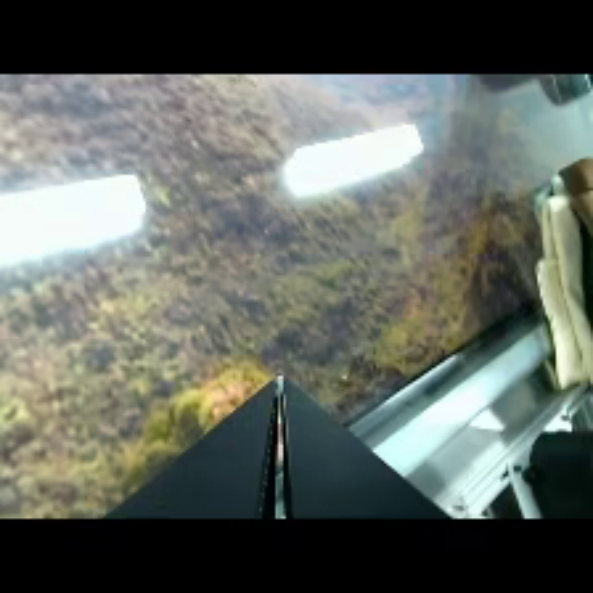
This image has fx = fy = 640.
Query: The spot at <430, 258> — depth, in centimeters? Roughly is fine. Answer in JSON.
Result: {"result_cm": 67}
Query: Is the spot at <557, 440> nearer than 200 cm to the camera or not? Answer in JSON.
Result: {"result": true}
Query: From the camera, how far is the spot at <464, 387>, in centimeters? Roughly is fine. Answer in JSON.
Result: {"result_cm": 67}
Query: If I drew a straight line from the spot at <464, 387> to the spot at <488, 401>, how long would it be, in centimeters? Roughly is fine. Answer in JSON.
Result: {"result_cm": 4}
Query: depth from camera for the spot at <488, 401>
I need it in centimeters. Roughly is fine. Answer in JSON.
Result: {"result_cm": 69}
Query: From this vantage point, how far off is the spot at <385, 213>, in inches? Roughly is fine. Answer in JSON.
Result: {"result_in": 25}
